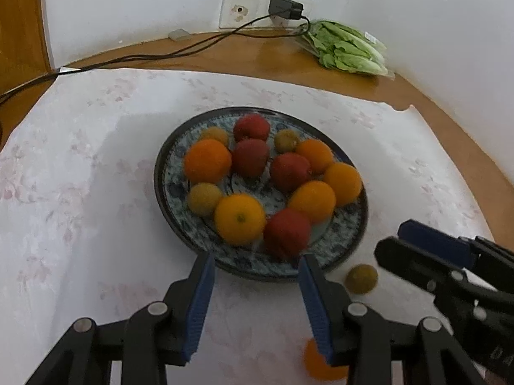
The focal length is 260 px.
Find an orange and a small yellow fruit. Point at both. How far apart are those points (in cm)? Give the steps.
Orange: at (208, 158), depth ≈ 17.7 cm
Small yellow fruit: at (203, 197), depth ≈ 16.7 cm
Difference across the image ≈ 2.7 cm
Depth difference = 17.7 - 16.7 = 1.0 cm
Distance = √(difference across the image² + depth difference²) = √(2.7² + 1.0²) = 2.9 cm
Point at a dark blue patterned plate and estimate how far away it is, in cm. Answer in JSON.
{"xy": [336, 237], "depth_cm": 18.9}
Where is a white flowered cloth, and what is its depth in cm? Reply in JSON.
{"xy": [68, 235], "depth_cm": 14.9}
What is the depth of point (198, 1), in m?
0.376
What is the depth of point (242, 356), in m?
0.132
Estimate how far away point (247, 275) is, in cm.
14.6
